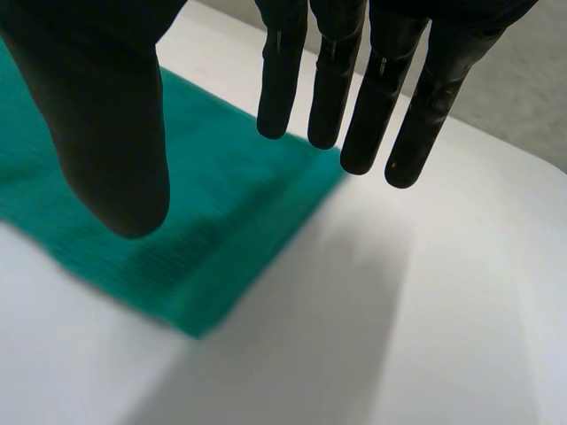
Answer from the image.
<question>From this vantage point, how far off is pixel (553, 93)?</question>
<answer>~20.5 inches</answer>
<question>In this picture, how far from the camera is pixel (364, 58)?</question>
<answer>~24.2 inches</answer>
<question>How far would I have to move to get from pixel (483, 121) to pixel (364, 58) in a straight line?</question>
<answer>~8.9 inches</answer>
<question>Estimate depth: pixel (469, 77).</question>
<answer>~21.9 inches</answer>
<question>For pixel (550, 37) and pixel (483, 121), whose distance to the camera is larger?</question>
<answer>pixel (483, 121)</answer>
